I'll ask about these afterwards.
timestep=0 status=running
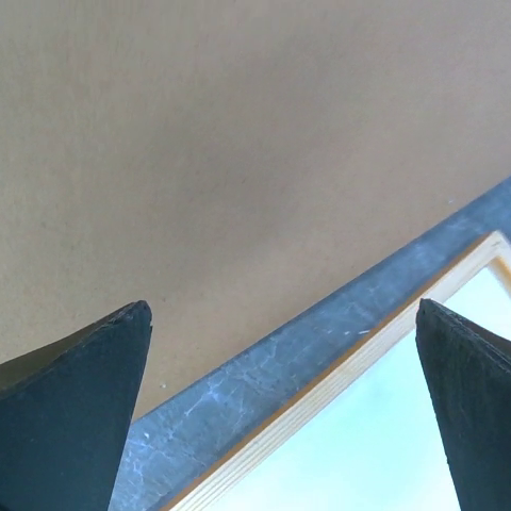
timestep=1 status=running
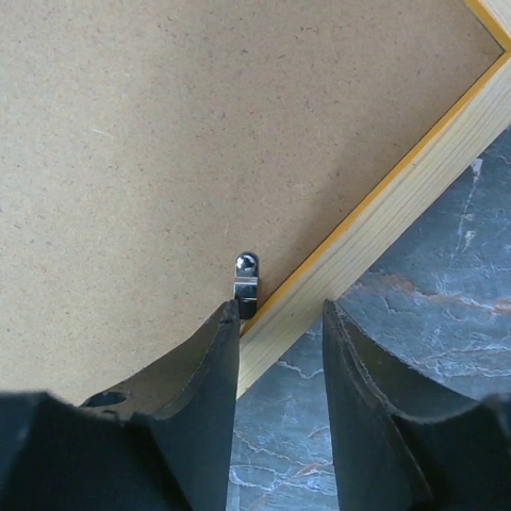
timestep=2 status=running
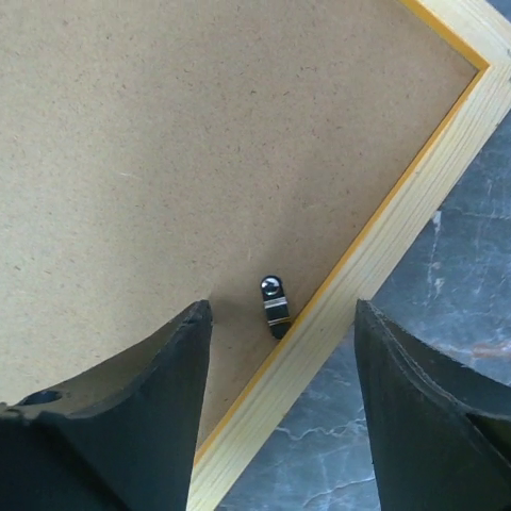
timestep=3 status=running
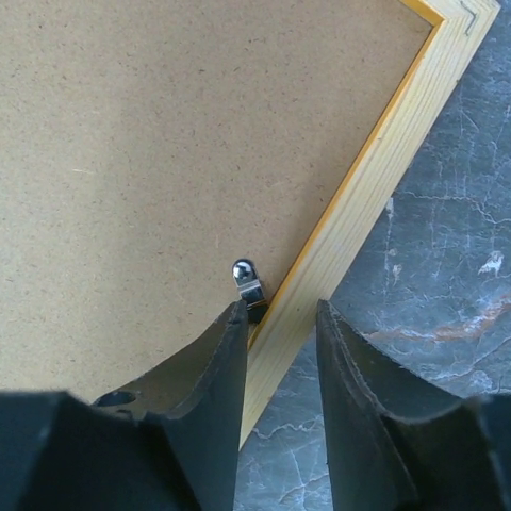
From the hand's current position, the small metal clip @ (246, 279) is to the left.
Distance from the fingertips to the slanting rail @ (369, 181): 5.2 cm.
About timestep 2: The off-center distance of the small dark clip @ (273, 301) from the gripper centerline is 0.3 cm to the left.
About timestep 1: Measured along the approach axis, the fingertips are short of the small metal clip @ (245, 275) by 1.4 cm.
